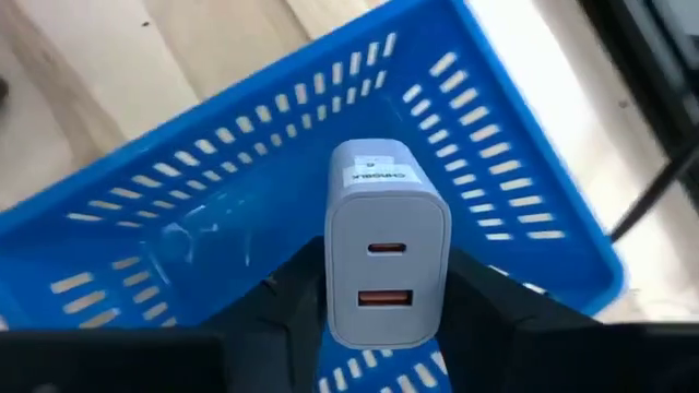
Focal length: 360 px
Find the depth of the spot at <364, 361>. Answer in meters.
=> 0.139 m, roughly.
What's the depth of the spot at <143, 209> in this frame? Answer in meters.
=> Close to 0.124 m.
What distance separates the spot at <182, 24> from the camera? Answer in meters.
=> About 0.153 m.
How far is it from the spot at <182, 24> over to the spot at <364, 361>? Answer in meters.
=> They're about 0.160 m apart.
